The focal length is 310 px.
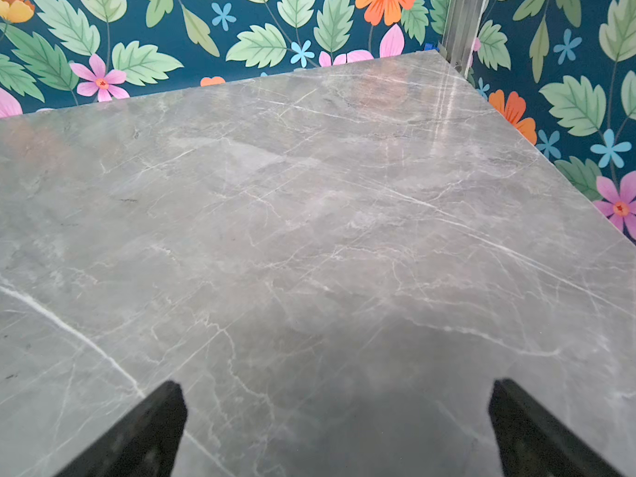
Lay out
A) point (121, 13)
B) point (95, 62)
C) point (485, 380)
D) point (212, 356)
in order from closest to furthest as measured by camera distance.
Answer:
point (485, 380)
point (212, 356)
point (121, 13)
point (95, 62)

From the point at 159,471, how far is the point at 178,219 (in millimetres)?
192

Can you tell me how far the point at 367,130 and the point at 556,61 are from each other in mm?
204

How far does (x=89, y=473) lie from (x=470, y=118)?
346mm

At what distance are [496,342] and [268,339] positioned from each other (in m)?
0.130

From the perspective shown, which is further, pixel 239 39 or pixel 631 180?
pixel 239 39

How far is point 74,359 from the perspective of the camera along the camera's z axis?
193 millimetres

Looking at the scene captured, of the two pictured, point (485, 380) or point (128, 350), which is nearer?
point (485, 380)

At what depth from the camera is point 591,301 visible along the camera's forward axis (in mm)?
182

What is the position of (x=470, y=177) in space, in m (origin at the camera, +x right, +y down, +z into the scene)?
(0.129, -0.048, 0.253)

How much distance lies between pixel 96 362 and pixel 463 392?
205 millimetres

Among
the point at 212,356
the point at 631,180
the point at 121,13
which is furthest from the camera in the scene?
the point at 121,13

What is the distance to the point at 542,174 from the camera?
0.247 m

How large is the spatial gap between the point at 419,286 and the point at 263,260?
0.107 meters

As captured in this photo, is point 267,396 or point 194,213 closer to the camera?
point 267,396

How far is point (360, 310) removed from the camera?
19.4cm

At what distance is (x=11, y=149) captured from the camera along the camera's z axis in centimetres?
32.9

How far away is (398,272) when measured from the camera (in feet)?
0.677

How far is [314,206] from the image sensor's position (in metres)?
0.248

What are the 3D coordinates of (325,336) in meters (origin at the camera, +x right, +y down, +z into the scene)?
(0.005, 0.053, 0.186)

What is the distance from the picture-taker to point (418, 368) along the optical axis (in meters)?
0.171

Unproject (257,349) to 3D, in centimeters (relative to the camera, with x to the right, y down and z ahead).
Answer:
(-3.4, 5.9, 18.6)

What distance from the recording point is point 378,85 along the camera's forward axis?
1.165ft
